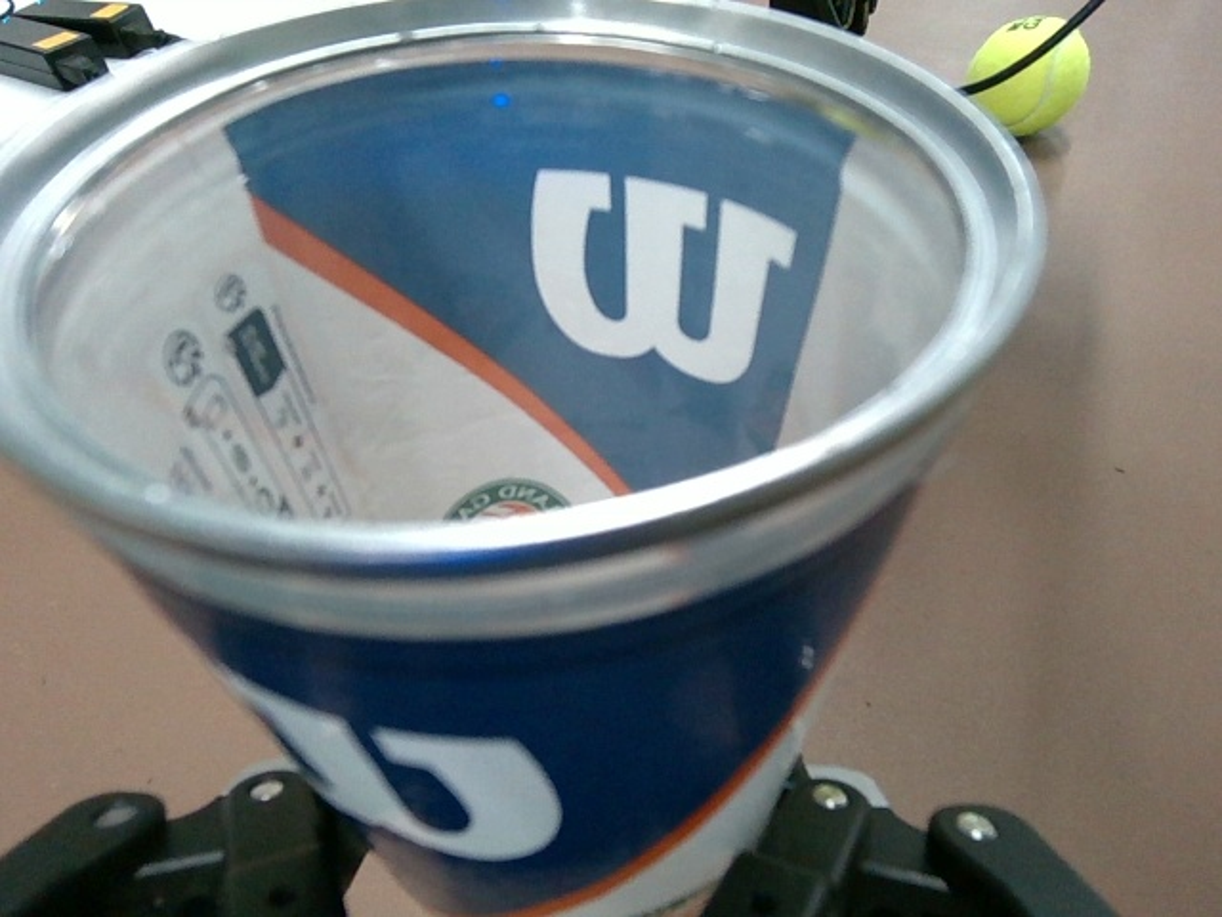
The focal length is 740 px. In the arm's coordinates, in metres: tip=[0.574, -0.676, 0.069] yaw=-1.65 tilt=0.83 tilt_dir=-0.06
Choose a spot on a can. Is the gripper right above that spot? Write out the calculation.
Can: pixel (503, 362)
Going straight down, the gripper lands at: (591, 840)
Offset right in the image ≈ -0.012 m
Offset up in the image ≈ 0.059 m
Image right, in the arm's axes = (cos(yaw), sin(yaw)) = (cos(-1.65), sin(-1.65)) = (-0.079, -0.997)
Image up, in the arm's axes = (-sin(yaw), cos(yaw)) = (0.997, -0.079)
Move = offset right * image right + offset up * image up = -0.012 * (-0.079, -0.997) + 0.059 * (0.997, -0.079) = (0.060, 0.007) m
Target = tip + move = (0.574, -0.676) + (0.060, 0.007) = (0.634, -0.669) m
Distance to move = sqrt(0.060^2 + 0.007^2) = 0.060 m
Lined up (within 0.02 m)? 0.060 >= 0.02, so no
